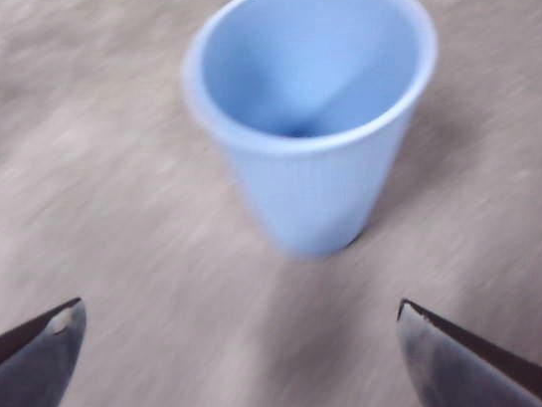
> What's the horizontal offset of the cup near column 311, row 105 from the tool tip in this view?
Right by 3.4 cm.
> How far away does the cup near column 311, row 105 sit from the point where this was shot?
Around 22.0 cm.
